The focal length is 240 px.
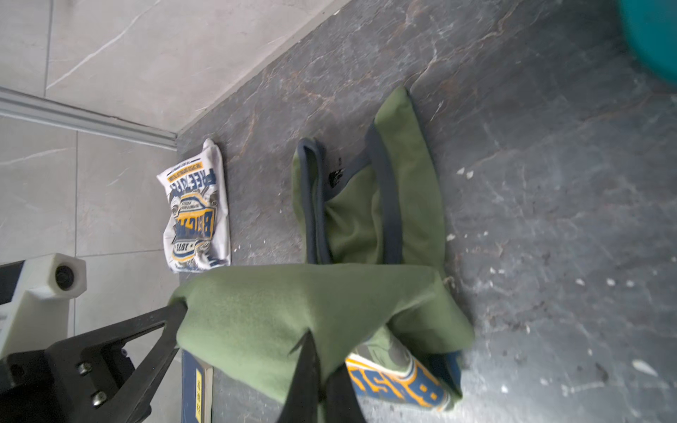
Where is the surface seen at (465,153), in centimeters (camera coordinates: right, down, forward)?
(11.9, -4.6, 19.9)

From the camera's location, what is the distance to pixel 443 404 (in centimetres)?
18.0

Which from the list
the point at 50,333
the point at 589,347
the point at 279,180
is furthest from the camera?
the point at 279,180

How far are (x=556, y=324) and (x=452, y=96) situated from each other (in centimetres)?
18.0

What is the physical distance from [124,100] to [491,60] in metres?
0.64

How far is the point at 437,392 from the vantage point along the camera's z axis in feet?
0.57

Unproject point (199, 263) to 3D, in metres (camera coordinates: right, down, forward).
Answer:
(-0.214, 0.083, 0.405)

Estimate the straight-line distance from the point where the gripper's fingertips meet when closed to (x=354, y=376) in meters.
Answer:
0.12

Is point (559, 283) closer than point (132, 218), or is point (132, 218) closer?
point (559, 283)

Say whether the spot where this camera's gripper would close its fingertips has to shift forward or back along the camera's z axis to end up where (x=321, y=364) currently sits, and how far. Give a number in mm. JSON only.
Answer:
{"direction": "back", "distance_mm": 19}

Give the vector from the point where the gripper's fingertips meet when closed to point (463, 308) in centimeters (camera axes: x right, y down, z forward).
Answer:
(11.7, 2.6, 10.4)

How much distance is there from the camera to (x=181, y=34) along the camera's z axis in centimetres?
34.5

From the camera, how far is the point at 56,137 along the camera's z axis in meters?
0.50

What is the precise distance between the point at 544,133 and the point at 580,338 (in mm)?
132

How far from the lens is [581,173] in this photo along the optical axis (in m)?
0.16

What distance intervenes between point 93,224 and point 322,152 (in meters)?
0.58

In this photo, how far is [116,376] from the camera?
168 millimetres

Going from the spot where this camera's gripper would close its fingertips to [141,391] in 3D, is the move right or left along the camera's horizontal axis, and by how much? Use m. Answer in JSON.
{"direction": "left", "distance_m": 0.119}

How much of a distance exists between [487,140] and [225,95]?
1.421 ft

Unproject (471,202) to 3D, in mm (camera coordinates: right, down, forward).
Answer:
(121, -7, 196)

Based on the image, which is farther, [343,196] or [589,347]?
[343,196]

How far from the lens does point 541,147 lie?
0.17m

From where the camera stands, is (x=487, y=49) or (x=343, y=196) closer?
(x=487, y=49)

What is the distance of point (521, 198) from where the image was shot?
0.18 m

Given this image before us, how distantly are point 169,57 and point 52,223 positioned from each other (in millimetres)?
413

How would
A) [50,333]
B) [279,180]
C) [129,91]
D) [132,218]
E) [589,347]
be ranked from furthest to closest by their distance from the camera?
[132,218]
[129,91]
[279,180]
[50,333]
[589,347]

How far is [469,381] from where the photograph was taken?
0.20 metres
